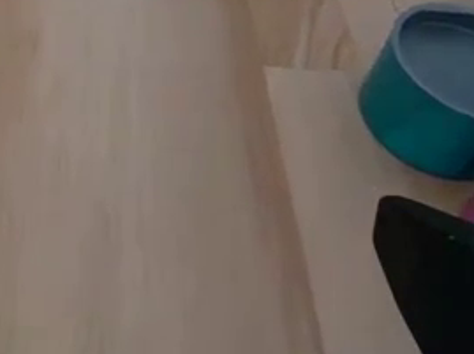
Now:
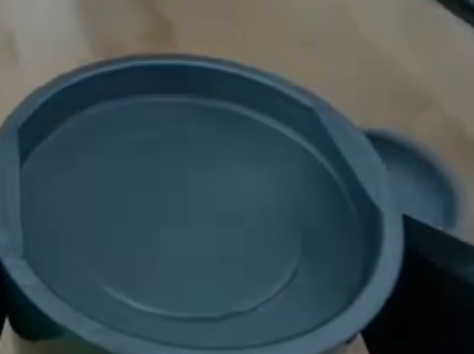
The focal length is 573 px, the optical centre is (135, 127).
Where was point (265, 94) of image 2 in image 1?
moved
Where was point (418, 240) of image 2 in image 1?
on the gripper
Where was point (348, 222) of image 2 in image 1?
on the gripper
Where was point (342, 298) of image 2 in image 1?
on the gripper
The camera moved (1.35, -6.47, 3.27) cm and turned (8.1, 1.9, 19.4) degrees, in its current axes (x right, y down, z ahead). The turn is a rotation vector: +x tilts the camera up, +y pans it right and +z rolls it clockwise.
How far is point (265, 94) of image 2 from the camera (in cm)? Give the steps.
Same point in image 1: it moved, so can't triangulate
Estimated depth ~ 10.5 cm
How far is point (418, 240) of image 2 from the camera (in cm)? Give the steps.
Same point in image 1: it moves with the camera, so can't triangulate
Estimated depth ~ 8.5 cm
